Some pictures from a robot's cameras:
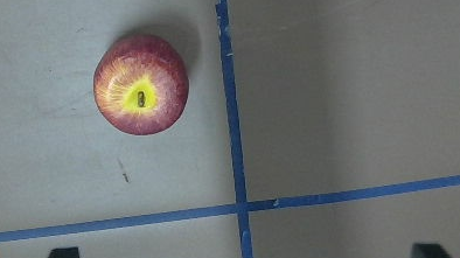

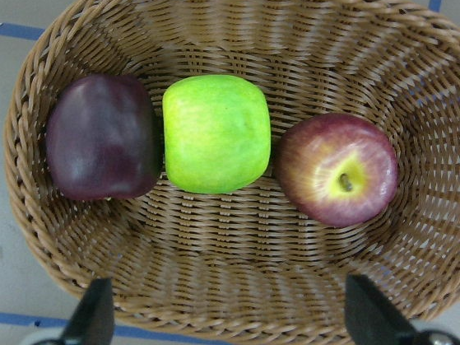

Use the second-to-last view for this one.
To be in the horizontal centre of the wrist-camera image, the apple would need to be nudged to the right.
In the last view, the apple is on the right.
